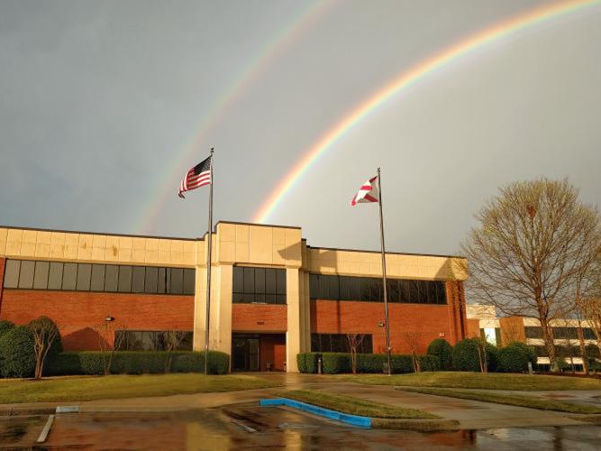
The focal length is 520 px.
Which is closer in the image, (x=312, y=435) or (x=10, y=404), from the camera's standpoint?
(x=312, y=435)

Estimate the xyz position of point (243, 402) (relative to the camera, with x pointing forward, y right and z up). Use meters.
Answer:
(15.74, -1.73, -5.39)

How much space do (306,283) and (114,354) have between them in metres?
14.0

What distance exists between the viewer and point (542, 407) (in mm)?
13702

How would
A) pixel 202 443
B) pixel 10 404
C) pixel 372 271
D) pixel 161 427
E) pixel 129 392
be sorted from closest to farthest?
pixel 202 443 < pixel 161 427 < pixel 10 404 < pixel 129 392 < pixel 372 271

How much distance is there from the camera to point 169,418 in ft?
41.5

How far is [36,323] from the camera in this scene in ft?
87.5

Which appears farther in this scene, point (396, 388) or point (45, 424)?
point (396, 388)

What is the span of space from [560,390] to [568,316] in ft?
40.3

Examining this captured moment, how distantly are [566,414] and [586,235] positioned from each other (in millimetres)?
22294

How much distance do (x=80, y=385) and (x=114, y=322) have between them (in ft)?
43.3

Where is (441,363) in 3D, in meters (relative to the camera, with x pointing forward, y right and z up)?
(36.98, 9.93, -9.74)

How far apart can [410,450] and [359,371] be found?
27123mm

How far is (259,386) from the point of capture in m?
20.9

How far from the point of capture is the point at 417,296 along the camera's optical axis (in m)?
41.0

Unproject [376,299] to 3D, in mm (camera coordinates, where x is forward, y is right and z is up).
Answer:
(39630, 5715, -5641)

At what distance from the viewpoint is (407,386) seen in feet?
70.2

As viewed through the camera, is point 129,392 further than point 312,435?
Yes

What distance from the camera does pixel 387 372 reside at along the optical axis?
114 ft

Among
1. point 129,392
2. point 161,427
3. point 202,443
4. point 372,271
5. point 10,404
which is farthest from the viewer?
point 372,271

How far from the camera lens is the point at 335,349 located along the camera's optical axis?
37.2 metres

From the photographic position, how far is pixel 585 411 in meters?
13.0

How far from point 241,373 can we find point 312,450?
2463 centimetres
